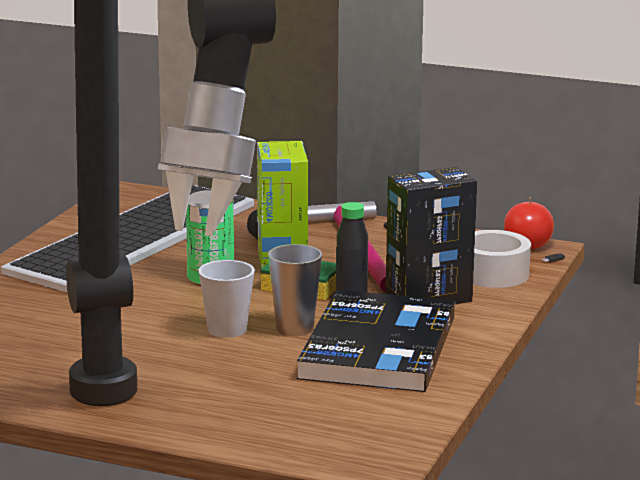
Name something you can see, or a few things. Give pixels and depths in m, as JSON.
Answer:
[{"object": "cup", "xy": [226, 296], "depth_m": 2.328}, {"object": "bottle", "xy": [352, 250], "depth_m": 2.432}]

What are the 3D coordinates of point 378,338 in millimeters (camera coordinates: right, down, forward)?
(74, 125, 2295)

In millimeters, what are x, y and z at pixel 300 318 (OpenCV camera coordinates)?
(-25, 102, 2352)

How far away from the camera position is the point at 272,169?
98.82 inches

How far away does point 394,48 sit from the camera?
404.7 cm

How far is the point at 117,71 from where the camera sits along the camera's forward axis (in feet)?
6.635

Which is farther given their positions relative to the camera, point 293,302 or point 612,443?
point 612,443

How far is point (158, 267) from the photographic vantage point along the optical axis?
8.488 feet

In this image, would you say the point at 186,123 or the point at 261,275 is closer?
the point at 186,123

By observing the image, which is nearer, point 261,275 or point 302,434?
point 302,434

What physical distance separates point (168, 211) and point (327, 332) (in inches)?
20.91

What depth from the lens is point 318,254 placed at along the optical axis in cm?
235.8

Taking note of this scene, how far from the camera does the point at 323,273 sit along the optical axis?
2.482m

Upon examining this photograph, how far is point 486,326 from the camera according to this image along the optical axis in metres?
2.397

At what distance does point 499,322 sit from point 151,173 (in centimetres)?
362.5

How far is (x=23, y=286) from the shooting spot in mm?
2517

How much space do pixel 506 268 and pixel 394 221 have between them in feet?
0.631

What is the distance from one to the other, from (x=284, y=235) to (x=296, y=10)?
1243 mm
